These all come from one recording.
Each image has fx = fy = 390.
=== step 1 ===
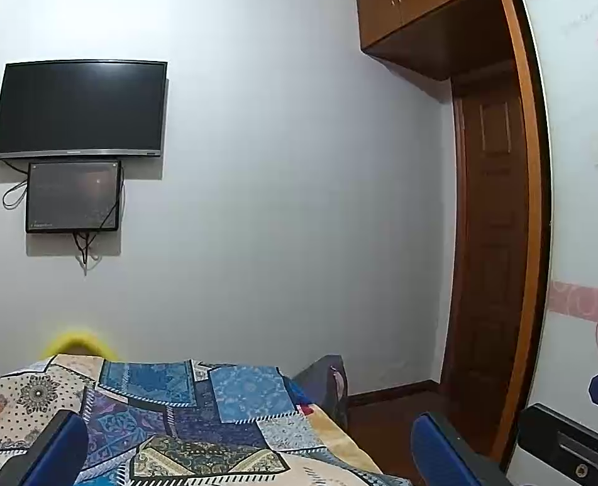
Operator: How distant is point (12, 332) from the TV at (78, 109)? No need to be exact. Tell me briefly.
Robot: Roughly 98 cm.
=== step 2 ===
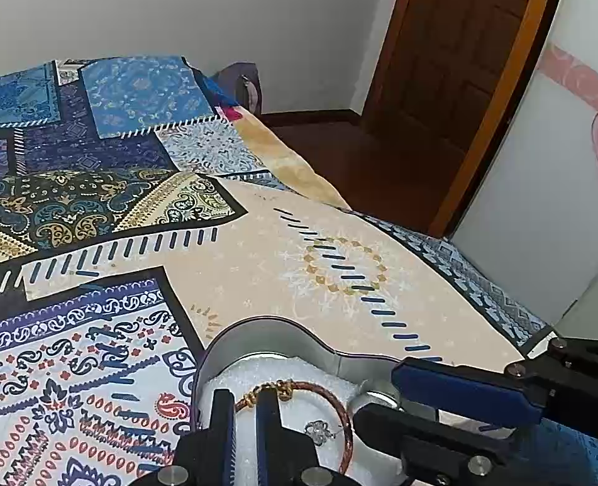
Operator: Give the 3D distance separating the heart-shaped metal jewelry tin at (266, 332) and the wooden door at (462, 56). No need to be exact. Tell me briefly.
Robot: About 182 cm.
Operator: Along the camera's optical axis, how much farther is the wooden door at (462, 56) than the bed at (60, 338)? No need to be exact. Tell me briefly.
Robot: 136 cm farther.
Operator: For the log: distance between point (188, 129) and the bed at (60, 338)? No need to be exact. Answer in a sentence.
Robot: They're about 45 cm apart.
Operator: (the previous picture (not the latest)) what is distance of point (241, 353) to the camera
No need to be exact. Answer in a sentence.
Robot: Point (241, 353) sits about 174 cm away.
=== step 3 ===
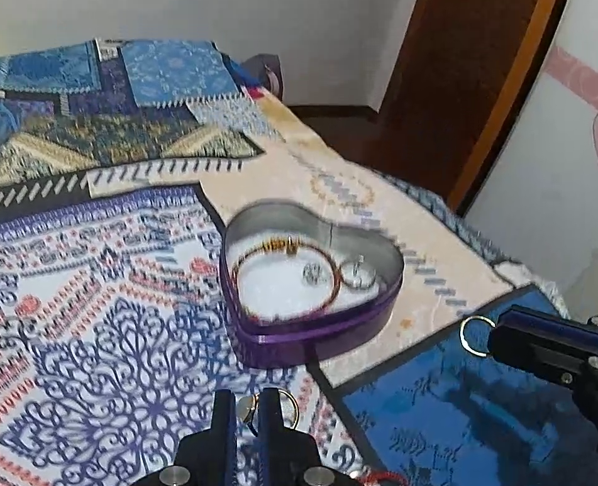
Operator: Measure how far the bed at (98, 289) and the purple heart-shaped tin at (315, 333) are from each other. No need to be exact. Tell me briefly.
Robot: 13 cm or so.
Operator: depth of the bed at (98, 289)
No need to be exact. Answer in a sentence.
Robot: It's about 20 cm away.
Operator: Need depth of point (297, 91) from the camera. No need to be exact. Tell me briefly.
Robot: Depth: 187 cm.
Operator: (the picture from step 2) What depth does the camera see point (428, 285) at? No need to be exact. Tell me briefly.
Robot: Roughly 24 cm.
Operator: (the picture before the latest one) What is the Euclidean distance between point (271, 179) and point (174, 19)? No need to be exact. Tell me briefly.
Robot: Around 110 cm.
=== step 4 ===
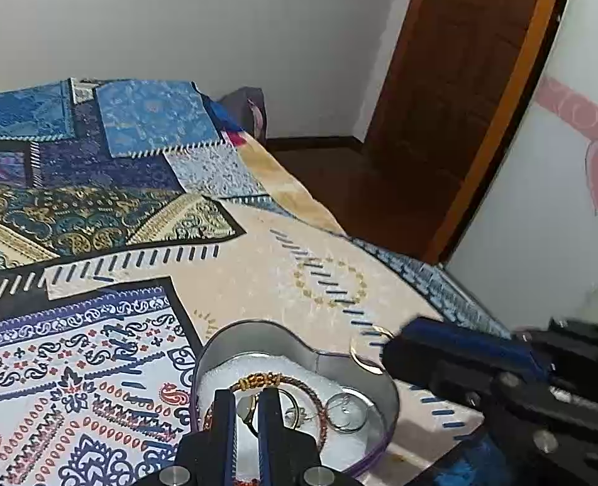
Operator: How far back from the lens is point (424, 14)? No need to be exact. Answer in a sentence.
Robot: Point (424, 14) sits about 168 cm away.
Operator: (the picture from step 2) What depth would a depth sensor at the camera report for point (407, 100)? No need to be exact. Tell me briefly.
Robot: Approximately 186 cm.
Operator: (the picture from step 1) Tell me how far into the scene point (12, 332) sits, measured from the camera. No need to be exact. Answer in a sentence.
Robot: It's roughly 126 cm from the lens.
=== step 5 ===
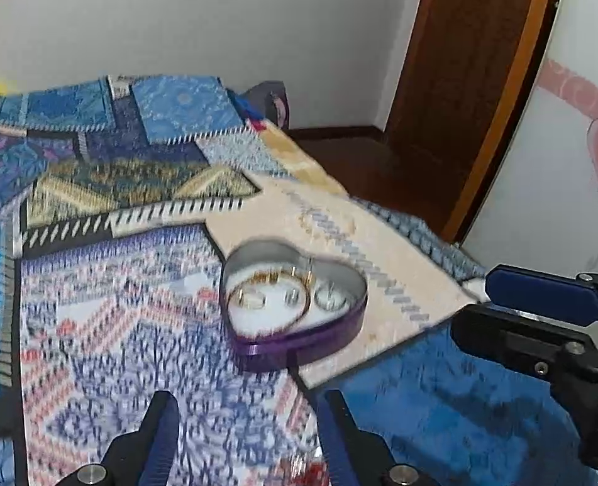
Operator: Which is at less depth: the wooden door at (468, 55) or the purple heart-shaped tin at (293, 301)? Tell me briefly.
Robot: The purple heart-shaped tin, it seems.
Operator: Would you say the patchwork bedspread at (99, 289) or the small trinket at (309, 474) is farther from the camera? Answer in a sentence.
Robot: It's the patchwork bedspread.
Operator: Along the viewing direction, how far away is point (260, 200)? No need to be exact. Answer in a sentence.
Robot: It's about 39 cm away.
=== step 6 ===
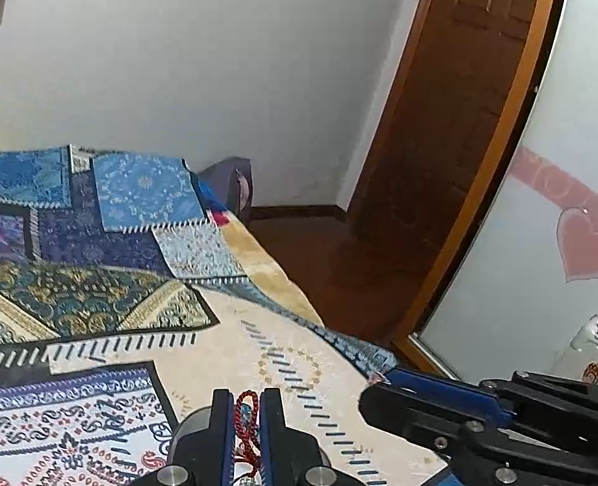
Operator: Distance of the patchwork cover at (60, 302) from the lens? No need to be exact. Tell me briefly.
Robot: 29 cm.
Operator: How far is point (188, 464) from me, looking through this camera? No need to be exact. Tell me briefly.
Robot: About 8 cm from the camera.
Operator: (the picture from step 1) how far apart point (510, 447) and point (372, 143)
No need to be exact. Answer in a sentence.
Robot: It's about 161 cm.
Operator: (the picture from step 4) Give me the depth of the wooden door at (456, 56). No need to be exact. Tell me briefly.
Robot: 160 cm, roughly.
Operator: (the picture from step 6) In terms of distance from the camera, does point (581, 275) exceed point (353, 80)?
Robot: no
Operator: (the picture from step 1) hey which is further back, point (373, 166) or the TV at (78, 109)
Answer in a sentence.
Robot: Point (373, 166) is further.
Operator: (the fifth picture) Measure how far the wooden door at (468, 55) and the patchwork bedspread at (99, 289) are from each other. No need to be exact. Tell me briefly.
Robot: About 196 cm apart.
